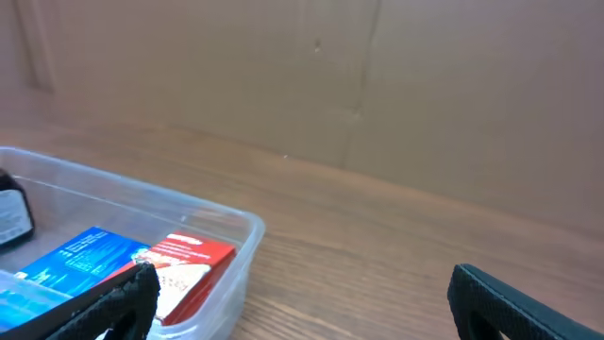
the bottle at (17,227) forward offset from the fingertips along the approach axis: 197 millimeters
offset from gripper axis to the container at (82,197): left 236 millimeters, down 94 millimeters
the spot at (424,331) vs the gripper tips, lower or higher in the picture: lower
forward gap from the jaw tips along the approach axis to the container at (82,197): 212 millimeters
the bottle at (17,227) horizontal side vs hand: left
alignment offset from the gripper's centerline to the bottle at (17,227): left 305 millimeters, down 122 millimeters
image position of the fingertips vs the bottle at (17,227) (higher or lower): lower
